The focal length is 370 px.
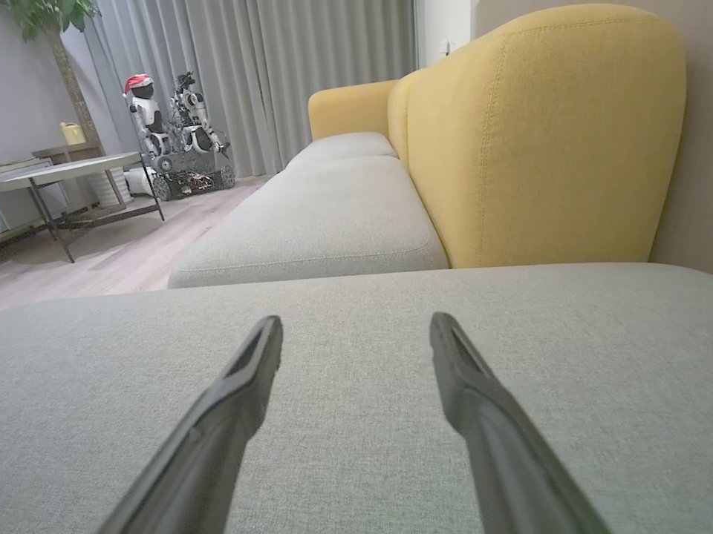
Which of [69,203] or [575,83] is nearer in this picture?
[575,83]

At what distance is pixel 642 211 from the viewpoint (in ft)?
1.854

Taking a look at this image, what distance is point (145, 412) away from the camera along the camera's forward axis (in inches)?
11.28

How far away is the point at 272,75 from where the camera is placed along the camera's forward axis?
3528 mm

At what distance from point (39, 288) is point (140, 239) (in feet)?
2.022

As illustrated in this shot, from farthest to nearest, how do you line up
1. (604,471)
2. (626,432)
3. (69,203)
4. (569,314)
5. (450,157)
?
(69,203)
(450,157)
(569,314)
(626,432)
(604,471)

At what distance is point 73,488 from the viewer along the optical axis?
231 millimetres

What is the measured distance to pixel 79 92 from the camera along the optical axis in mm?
3000

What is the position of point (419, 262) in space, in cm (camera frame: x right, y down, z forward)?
(11.6, -0.7, 68.4)

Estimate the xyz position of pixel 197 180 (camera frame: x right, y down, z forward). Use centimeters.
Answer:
(-140.1, -76.1, 326.9)

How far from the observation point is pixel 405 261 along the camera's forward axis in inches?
26.74

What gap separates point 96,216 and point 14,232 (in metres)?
0.578

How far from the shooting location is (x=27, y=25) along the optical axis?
2.723 meters

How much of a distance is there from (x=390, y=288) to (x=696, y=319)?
30.0 centimetres

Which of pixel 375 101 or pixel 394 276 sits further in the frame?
pixel 375 101

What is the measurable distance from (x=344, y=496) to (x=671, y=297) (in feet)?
1.276

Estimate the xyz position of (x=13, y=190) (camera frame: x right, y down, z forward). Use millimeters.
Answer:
(-2122, -476, 2206)

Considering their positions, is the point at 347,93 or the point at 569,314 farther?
the point at 347,93

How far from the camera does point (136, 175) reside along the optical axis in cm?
335.5

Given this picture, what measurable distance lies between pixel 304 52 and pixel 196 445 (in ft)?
12.939

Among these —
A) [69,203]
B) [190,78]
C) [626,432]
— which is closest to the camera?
[626,432]

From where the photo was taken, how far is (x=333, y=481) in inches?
8.57

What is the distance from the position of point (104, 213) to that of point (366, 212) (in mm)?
2827
